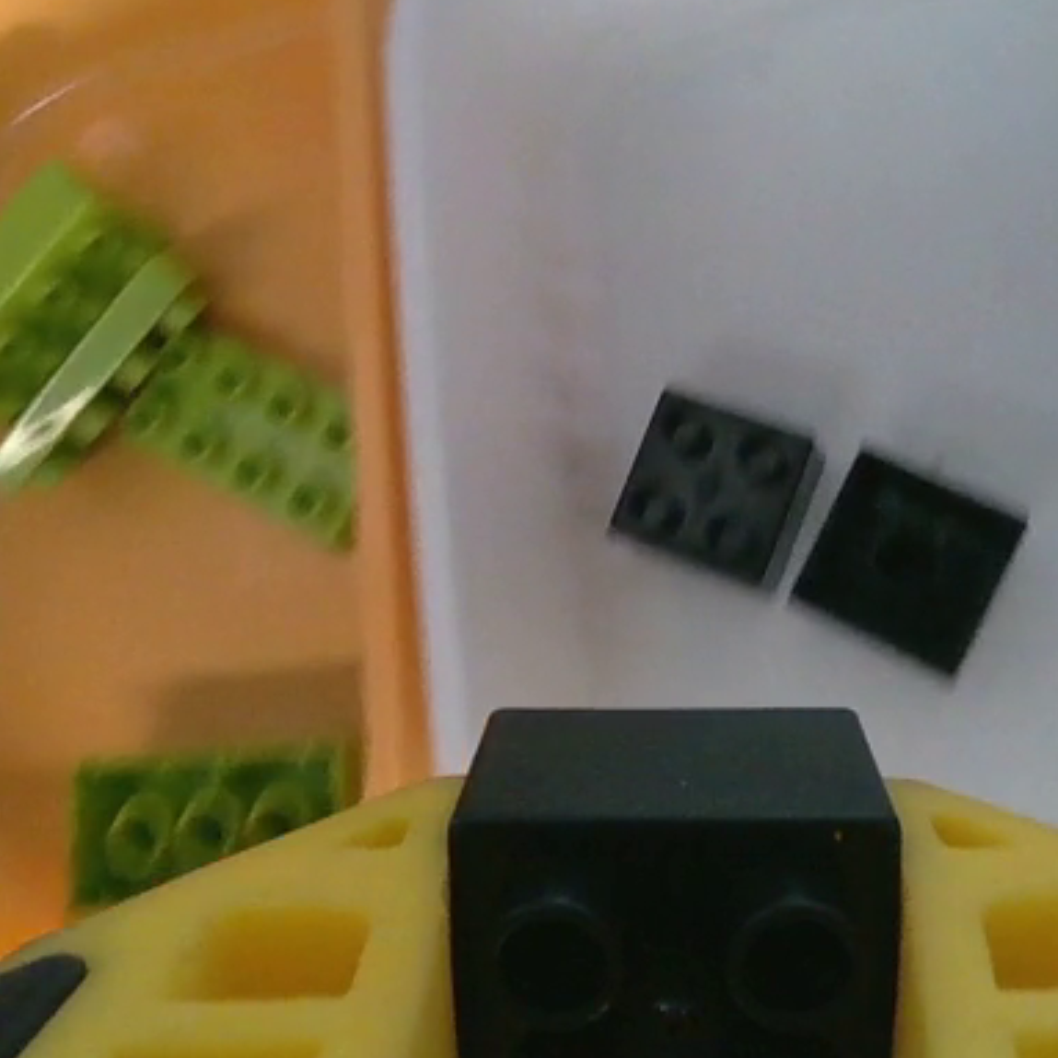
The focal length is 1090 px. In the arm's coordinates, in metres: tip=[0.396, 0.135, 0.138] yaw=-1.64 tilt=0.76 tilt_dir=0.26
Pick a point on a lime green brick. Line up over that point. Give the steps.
Lime green brick: at (34, 283)
Spot straight below the gripper: (645, 842)
Error right in the image: about -0.171 m
Error up in the image: about 0.108 m
Image right, in the arm's axes = (cos(yaw), sin(yaw)) = (cos(-1.64), sin(-1.64)) = (-0.069, -0.998)
Image up, in the arm's axes = (-sin(yaw), cos(yaw)) = (0.998, -0.069)
Move = error right * image right + error up * image up = -0.171 * (-0.069, -0.998) + 0.108 * (0.998, -0.069) = (0.120, 0.163) m
New position = tip + move = (0.396, 0.135) + (0.120, 0.163) = (0.516, 0.298) m
Distance to move = sqrt(0.120^2 + 0.163^2) = 0.202 m
Lined up already (within 0.02 m)? 0.202 >= 0.02, so no
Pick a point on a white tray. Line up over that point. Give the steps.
White tray: at (1034, 128)
Spot straight below the gripper: (645, 842)
Error right in the image: about 0.049 m
Error up in the image: about 0.128 m
Image right, in the arm's axes = (cos(yaw), sin(yaw)) = (cos(-1.64), sin(-1.64)) = (-0.069, -0.998)
Image up, in the arm's axes = (-sin(yaw), cos(yaw)) = (0.998, -0.069)
Move = error right * image right + error up * image up = 0.049 * (-0.069, -0.998) + 0.128 * (0.998, -0.069) = (0.124, -0.058) m
New position = tip + move = (0.396, 0.135) + (0.124, -0.058) = (0.520, 0.077) m
Distance to move = sqrt(0.124^2 + (-0.058)^2) = 0.137 m
Lined up already (within 0.02 m)? 0.137 >= 0.02, so no
